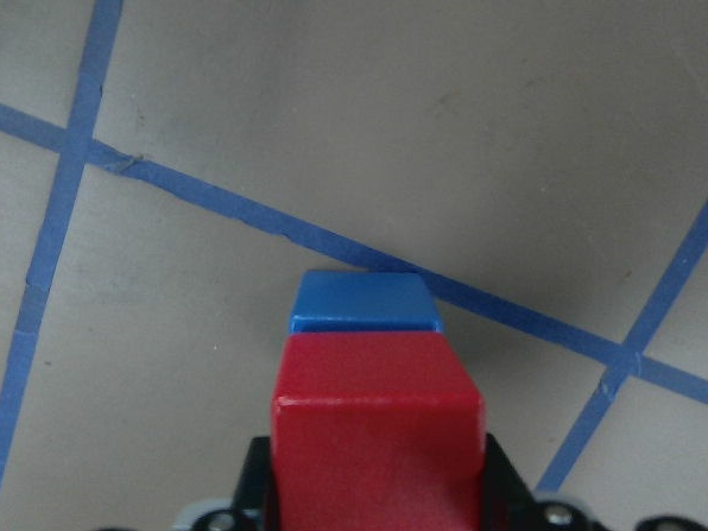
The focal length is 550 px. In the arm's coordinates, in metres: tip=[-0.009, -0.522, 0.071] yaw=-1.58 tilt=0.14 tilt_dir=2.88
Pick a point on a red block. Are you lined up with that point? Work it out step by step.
Red block: at (375, 438)
Spot straight below the gripper: (372, 468)
Offset right in the image ≈ 0.000 m
Offset up in the image ≈ 0.026 m
Image right, in the arm's axes = (cos(yaw), sin(yaw)) = (cos(-1.58), sin(-1.58)) = (-0.009, -1.000)
Image up, in the arm's axes = (-sin(yaw), cos(yaw)) = (1.000, -0.009)
Move = offset right · image right + offset up · image up = 0.000 · (-0.009, -1.000) + 0.026 · (1.000, -0.009) = (0.026, 0.000) m
Target = tip + move = (-0.009, -0.522) + (0.026, 0.000) = (0.017, -0.522) m
Length of the move = √(0.026² + 0.000²) = 0.026 m
Lined up (within 0.02 m)? 0.026 ≥ 0.02, so no
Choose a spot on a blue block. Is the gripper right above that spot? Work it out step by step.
Blue block: at (362, 305)
Spot straight below the gripper: (372, 468)
Offset right in the image ≈ -0.002 m
Offset up in the image ≈ 0.040 m
Image right, in the arm's axes = (cos(yaw), sin(yaw)) = (cos(-1.58), sin(-1.58)) = (-0.009, -1.000)
Image up, in the arm's axes = (-sin(yaw), cos(yaw)) = (1.000, -0.009)
Move = offset right · image right + offset up · image up = -0.002 · (-0.009, -1.000) + 0.040 · (1.000, -0.009) = (0.040, 0.002) m
Target = tip + move = (-0.009, -0.522) + (0.040, 0.002) = (0.031, -0.520) m
Length of the move = √(0.040² + 0.002²) = 0.040 m
Lined up (within 0.02 m)? 0.040 ≥ 0.02, so no
